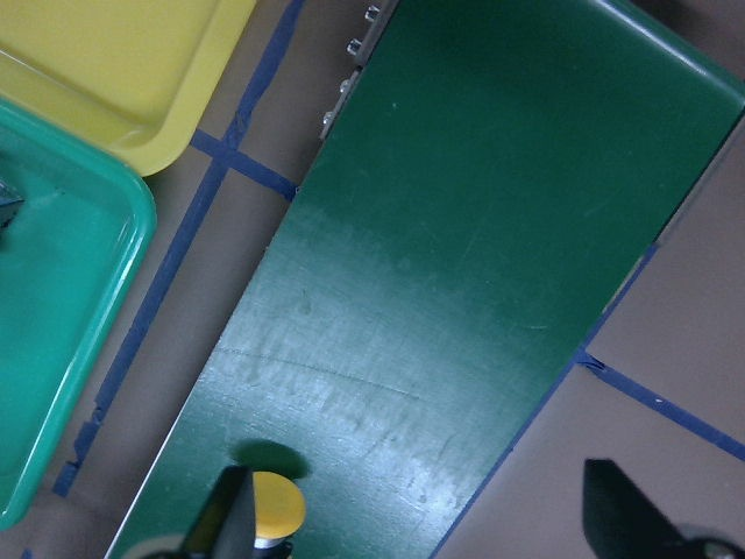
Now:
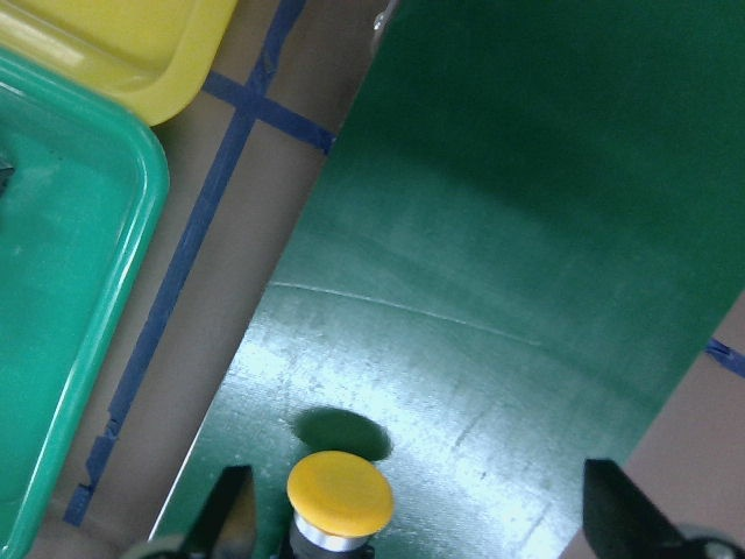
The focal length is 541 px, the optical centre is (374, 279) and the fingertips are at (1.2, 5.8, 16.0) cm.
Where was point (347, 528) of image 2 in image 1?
[267, 531]
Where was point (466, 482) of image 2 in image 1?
[363, 495]
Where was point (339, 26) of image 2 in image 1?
[301, 97]
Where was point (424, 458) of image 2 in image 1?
[332, 476]
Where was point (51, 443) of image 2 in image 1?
[48, 426]
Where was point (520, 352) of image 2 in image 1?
[406, 400]
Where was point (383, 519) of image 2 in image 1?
[297, 524]
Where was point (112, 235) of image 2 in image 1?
[105, 258]
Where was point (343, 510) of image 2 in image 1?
[266, 517]
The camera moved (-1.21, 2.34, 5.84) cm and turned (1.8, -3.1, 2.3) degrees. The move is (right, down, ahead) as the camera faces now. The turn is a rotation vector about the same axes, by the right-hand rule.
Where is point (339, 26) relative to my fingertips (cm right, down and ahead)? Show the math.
In image 1: (301, 97)
Lens distortion: small
Corrected for the turn = (301, 97) rotated by (-1.8, 3.1, -2.3) degrees = (324, 119)
Disparity in y = 119 - 26 = 93 px
Pixels from centre = 119 - 279 = -160 px
Depth = (focal length * move down - pixels from centre * move ahead) / disparity = (541 * 2.34 - (-160) * 5.84) / 93 = (1265.94 - (-934.4)) / 93 = 2200.34 / 93 = 23.7 cm
Right of the camera = (x - centre x) * depth / focal length = (339 - 374) * 23.7 / 541 = -1.5 cm
Down from the camera = (y - centre y) * depth / focal length = (26 - 279) * 23.7 / 541 = -11.1 cm
From the fingertips = (right, down, depth) - fingertips = (-1.5, -11.1, 23.7) - (1.2, 5.8, 16.0) = (-2.7, -16.9, 7.7) cm
Is that point where the fingertips would close? no
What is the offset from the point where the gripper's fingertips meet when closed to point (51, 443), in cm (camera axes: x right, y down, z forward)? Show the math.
In image 1: (48, 426)
Lens distortion: small
Corrected for the turn = (48, 426) rotated by (-1.8, 3.1, -2.3) degrees = (90, 452)
Disparity in x = 90 - 51 = 39 px
Pixels from centre = 90 - 374 = -284 px
Depth = (focal length * move right - pixels from centre * move ahead) / disparity = (541 * (-1.21) - (-284) * 5.84) / 39 = (-654.61 - (-1658.56)) / 39 = 1003.95 / 39 = 25.7 cm
Right of the camera = (x - centre x) * depth / focal length = (51 - 374) * 25.7 / 541 = -15.3 cm
Down from the camera = (y - centre y) * depth / focal length = (443 - 279) * 25.7 / 541 = 7.8 cm
From the fingertips = (right, down, depth) - fingertips = (-15.3, 7.8, 25.7) - (1.2, 5.8, 16.0) = (-16.5, 2.0, 9.7) cm
Is that point where the fingertips would close? no
